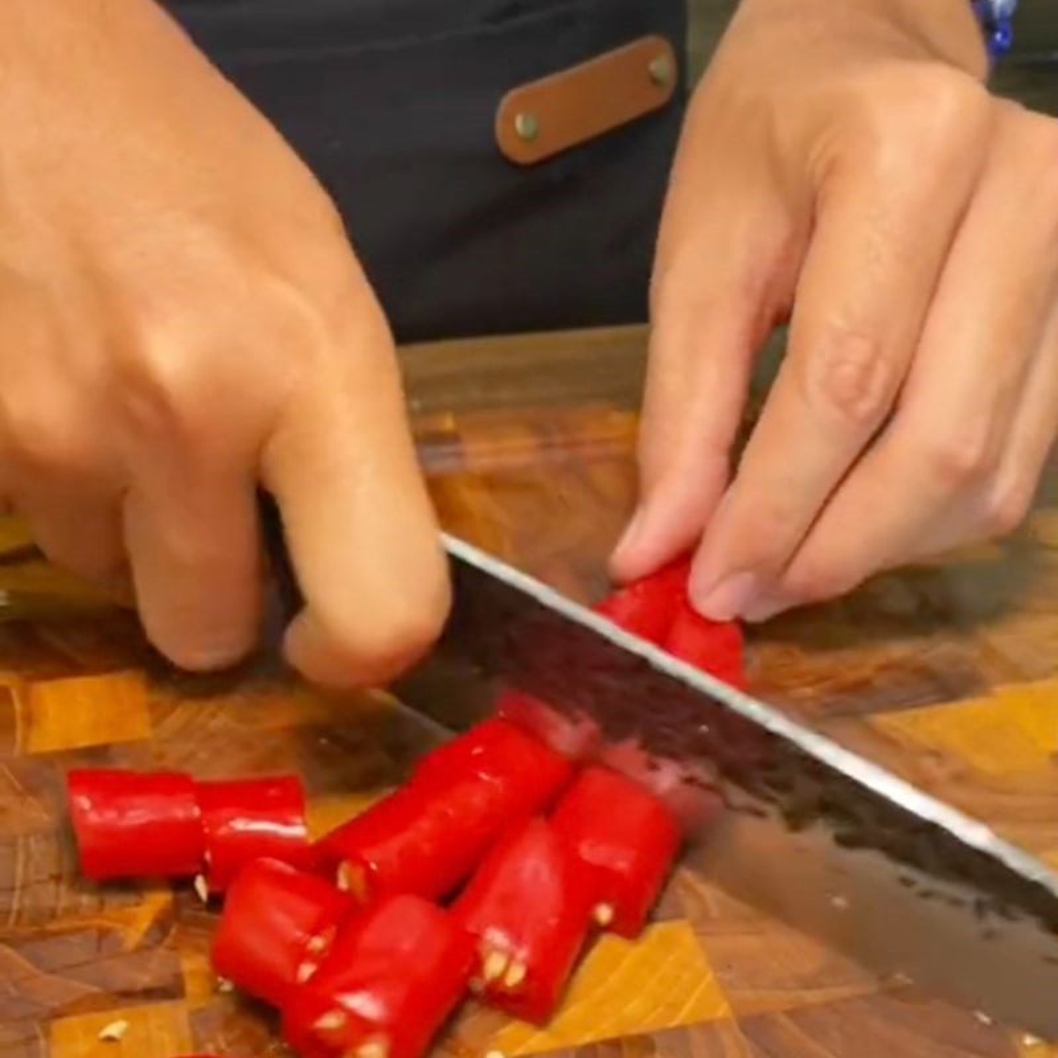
(1) Measured side to side, is the red chili pepper at 445,813 larger than 34 millimeters?
Solution: No.
(2) Tell me how long the red chili pepper at 445,813 is, end to end. Tell me briefly.
Solution: It's 40 millimeters long.
(3) Along the viewing direction, how far away is the brown leather patch? Tell me briefly.
Solution: 639 millimeters from the camera.
(4) please estimate depth for the red chili pepper at 445,813
Tell me briefly.
Solution: Somewhere near 491 millimeters.
(5) What is the longest measurement of the brown leather patch? Tell me briefly.
Solution: Around 41 millimeters long.
